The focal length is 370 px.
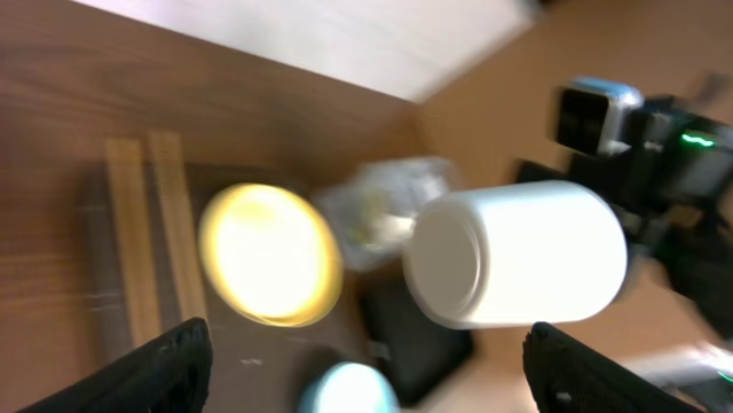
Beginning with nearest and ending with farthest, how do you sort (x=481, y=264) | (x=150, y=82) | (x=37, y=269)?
(x=481, y=264)
(x=37, y=269)
(x=150, y=82)

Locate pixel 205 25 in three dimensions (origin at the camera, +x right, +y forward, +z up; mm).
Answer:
(-237, 534, 262)

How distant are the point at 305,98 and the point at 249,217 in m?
0.304

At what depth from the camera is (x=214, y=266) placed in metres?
0.415

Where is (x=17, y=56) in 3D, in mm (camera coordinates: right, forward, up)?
(-339, 356, 145)

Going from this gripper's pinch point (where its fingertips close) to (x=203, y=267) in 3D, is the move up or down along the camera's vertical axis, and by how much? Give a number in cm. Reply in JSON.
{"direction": "down", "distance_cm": 3.3}

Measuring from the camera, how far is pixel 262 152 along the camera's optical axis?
55.2cm

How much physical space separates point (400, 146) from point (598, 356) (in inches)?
33.71

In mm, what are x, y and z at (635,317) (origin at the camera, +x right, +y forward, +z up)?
(487, 675, -201)

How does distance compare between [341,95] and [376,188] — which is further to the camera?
[341,95]

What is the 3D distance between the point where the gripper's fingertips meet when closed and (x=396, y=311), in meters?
0.557

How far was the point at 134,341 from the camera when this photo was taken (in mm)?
331

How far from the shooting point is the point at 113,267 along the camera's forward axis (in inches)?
13.46

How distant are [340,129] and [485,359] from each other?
1.870 ft

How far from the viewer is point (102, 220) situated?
1.153 feet

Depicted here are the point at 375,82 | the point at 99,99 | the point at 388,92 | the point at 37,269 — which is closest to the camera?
the point at 37,269

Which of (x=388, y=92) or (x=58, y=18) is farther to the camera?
(x=388, y=92)

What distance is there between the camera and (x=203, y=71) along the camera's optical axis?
529 mm

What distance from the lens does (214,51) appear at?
0.563 metres

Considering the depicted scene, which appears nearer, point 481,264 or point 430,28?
point 481,264

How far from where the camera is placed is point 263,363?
1.367 feet

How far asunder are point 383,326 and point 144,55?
1.651ft

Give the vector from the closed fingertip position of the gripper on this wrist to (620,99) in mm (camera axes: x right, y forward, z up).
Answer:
(146, 118, 96)

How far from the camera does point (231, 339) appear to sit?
15.76 inches

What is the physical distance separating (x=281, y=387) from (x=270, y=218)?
0.210m

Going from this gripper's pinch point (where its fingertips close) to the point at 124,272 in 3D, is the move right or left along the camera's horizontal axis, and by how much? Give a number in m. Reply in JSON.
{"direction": "left", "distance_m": 0.229}

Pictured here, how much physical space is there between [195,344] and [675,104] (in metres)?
0.321
